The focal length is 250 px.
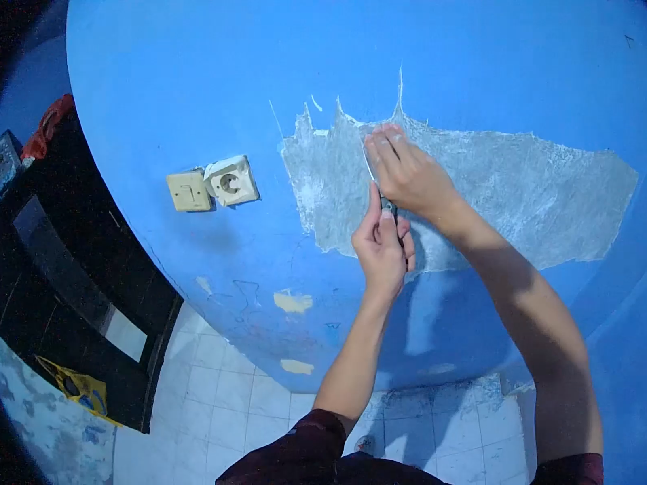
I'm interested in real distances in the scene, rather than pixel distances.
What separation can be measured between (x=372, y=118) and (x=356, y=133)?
0.032 m

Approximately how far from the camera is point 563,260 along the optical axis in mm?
473

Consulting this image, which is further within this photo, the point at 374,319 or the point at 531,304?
the point at 374,319

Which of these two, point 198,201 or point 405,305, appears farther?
point 405,305

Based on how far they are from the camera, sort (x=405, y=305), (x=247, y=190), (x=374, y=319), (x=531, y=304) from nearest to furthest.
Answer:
(x=531, y=304), (x=374, y=319), (x=247, y=190), (x=405, y=305)

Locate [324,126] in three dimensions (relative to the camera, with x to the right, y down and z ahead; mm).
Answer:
(-2, -166, 328)

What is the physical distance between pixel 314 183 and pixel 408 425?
1.481m

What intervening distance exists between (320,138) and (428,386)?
60.10 inches

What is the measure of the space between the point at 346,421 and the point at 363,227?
0.981 feet

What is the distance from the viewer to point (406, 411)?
1.188 m

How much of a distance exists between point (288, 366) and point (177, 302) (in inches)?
63.45

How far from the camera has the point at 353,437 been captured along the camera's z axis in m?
1.120

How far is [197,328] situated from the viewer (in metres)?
1.858

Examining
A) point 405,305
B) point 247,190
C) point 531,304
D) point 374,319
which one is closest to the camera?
point 531,304

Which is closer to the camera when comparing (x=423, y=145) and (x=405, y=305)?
(x=423, y=145)

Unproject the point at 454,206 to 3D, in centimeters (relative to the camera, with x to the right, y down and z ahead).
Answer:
(16.0, -4.5, 27.4)

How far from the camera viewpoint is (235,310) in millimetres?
690

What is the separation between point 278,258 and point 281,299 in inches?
5.99

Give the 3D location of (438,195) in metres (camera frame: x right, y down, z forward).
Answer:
(0.142, -0.060, 0.284)

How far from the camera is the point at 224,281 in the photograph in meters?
0.601

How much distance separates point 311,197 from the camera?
414mm

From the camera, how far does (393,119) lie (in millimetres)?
309

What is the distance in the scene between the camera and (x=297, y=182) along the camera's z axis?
1.296 feet
